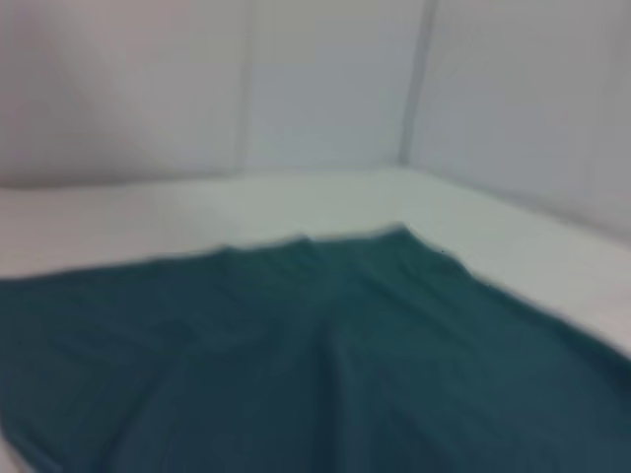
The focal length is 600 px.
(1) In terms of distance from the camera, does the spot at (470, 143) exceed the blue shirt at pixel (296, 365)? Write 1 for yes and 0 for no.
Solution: 1
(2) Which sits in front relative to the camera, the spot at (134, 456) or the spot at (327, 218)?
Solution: spot at (134, 456)
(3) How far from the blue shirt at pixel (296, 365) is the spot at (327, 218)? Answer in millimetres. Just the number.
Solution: 387
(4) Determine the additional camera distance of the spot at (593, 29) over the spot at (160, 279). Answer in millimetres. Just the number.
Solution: 286
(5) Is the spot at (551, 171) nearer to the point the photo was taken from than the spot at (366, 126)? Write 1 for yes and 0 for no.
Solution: 1
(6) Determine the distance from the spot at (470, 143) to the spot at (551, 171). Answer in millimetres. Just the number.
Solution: 173
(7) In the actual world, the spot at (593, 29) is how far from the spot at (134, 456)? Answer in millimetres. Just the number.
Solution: 856
